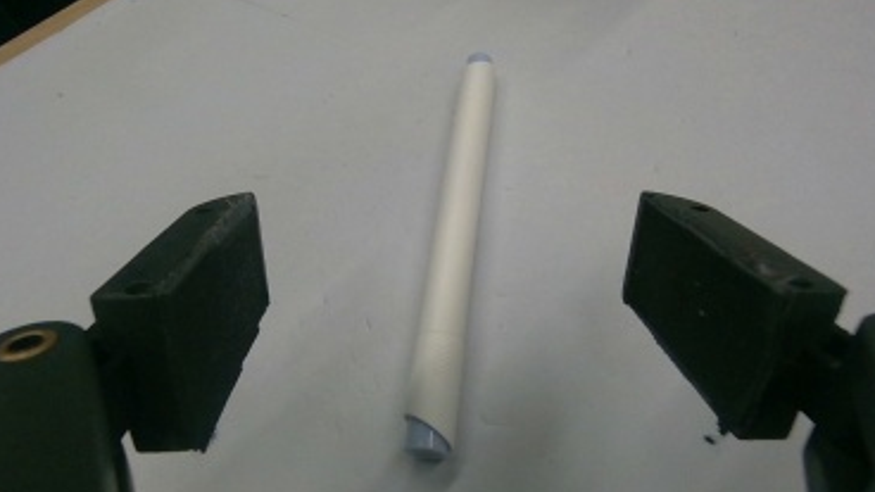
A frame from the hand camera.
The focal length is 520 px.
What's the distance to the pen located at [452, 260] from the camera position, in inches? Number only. 6
